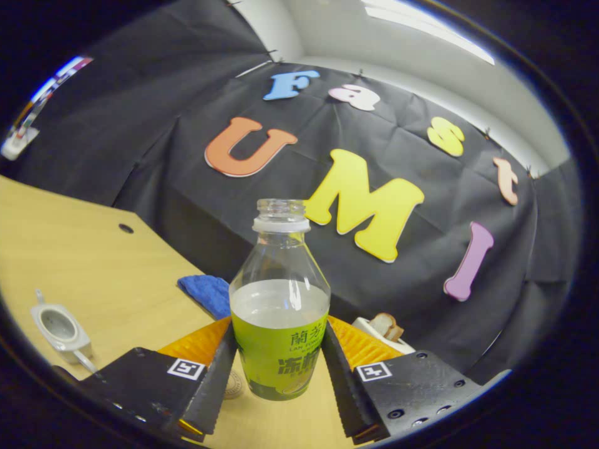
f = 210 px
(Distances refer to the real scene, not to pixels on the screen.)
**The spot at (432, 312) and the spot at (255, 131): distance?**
101.3 centimetres

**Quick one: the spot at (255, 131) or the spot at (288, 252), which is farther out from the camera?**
The spot at (255, 131)

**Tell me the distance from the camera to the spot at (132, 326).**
20.1 centimetres

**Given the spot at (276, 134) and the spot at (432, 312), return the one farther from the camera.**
The spot at (276, 134)

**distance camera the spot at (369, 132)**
70.7 centimetres

